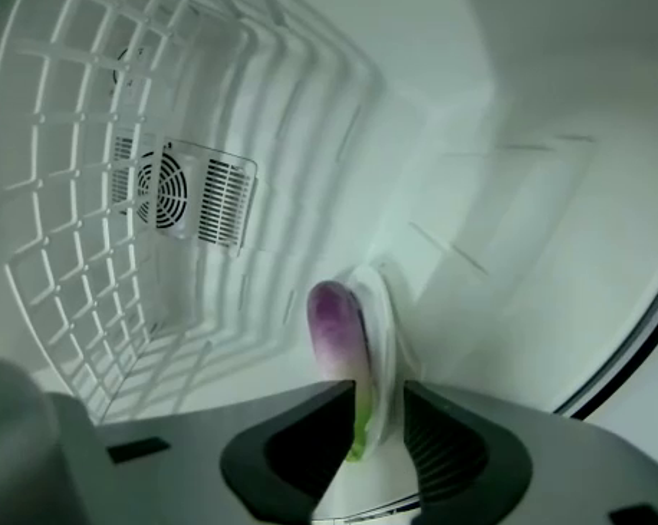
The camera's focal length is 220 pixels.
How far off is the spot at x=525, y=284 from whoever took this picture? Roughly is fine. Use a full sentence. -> Seen from the camera, the spot at x=525, y=284 lies at a depth of 6 centimeters.
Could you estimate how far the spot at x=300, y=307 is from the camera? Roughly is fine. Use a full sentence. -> From where the picture was taken, the spot at x=300, y=307 is about 28 centimeters away.
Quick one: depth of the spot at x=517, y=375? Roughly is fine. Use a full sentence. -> The spot at x=517, y=375 is at a depth of 5 centimeters.
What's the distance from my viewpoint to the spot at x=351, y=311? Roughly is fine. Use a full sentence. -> The camera is separated from the spot at x=351, y=311 by 16 centimeters.
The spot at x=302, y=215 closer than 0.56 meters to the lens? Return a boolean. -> True
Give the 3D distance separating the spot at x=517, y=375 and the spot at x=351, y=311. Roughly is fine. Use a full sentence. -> The vector from the spot at x=517, y=375 to the spot at x=351, y=311 has a length of 12 centimeters.
